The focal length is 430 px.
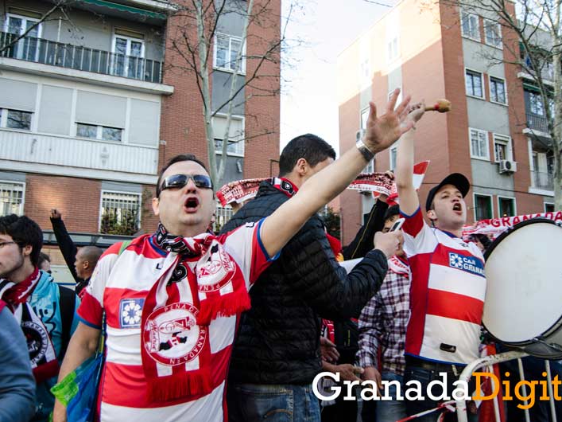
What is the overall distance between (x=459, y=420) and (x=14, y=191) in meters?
15.0

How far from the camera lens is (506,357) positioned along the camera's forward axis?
2.52 meters

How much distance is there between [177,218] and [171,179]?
195 mm

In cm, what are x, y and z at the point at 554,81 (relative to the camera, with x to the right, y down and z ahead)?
(820, -388, 1258)

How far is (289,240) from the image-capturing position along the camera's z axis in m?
1.91

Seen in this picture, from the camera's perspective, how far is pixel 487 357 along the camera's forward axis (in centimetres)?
241

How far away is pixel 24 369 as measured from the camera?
170 cm

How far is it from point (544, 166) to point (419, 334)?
77.6 feet

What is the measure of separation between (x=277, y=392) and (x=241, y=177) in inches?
570

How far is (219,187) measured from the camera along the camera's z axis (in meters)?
11.1

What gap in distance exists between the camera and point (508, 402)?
3300 mm

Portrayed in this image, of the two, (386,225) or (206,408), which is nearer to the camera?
(206,408)

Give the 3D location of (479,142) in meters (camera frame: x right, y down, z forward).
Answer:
(9.29, -3.18, 19.69)

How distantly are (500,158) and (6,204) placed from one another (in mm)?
20525

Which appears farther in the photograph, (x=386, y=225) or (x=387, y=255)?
(x=386, y=225)

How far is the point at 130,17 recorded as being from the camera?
628 inches

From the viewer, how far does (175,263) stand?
1.72 m

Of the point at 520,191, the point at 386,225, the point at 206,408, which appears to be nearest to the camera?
the point at 206,408

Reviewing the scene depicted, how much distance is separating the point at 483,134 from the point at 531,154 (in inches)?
130

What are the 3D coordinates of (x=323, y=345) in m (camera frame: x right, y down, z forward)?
(0.27, 0.87, 2.77)

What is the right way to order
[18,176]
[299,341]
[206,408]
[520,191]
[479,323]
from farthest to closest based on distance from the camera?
[520,191] → [18,176] → [479,323] → [299,341] → [206,408]

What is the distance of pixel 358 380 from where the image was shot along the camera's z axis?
268 centimetres

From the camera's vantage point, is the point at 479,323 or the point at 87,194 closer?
the point at 479,323
